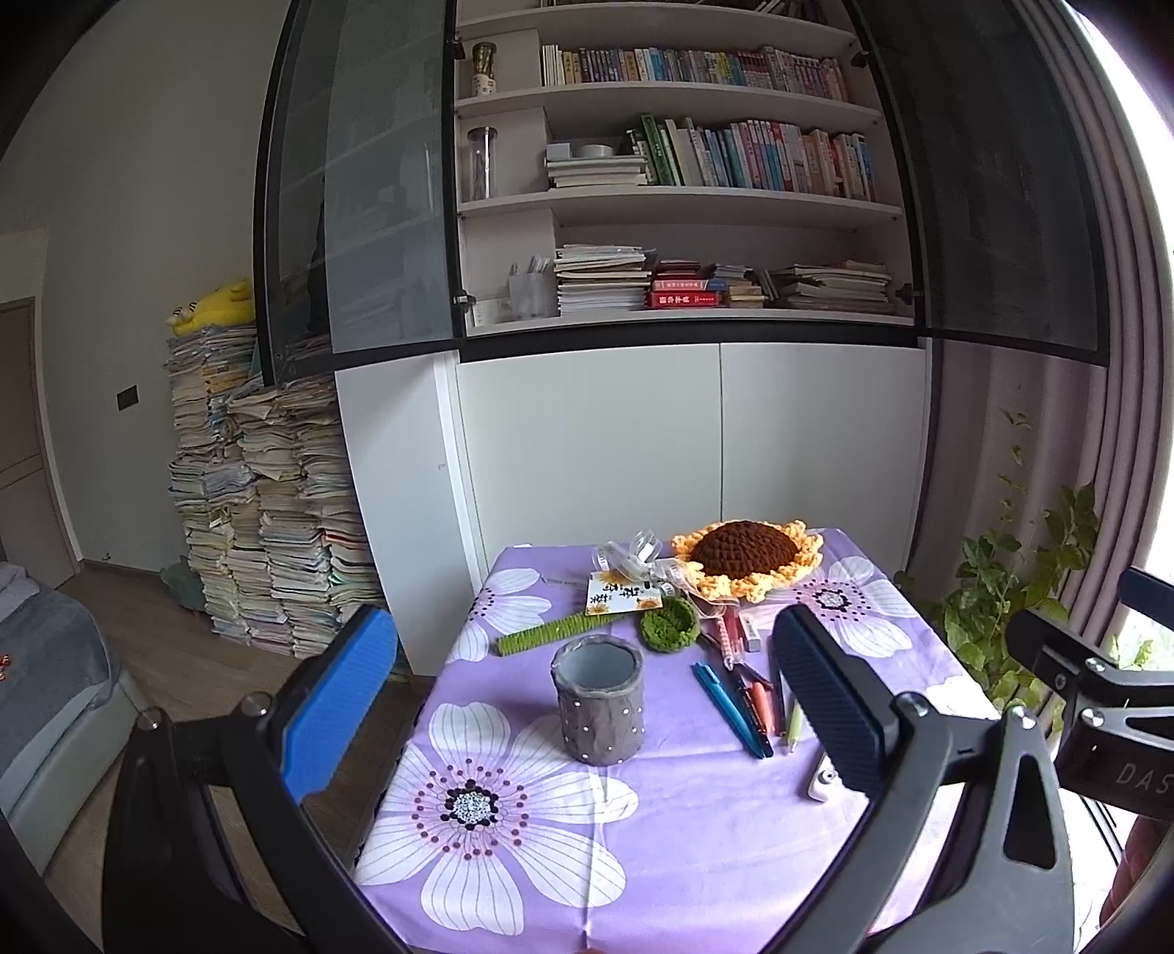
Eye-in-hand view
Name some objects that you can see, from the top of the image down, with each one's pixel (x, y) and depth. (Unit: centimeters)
book: [687, 157]; 83.3 cm
paper stack: [626, 169]; 76.2 cm
book: [664, 176]; 85.2 cm
paper stack: [589, 277]; 84.9 cm
paper stack: [850, 285]; 88.1 cm
book: [704, 299]; 82.2 cm
crocheted sunflower: [744, 559]; 52.3 cm
small printed card: [609, 592]; 55.2 cm
green crocheted stem: [673, 627]; 49.4 cm
green crocheted stem: [559, 630]; 50.6 cm
blue pen: [704, 674]; 42.7 cm
gray cup: [598, 679]; 35.3 cm

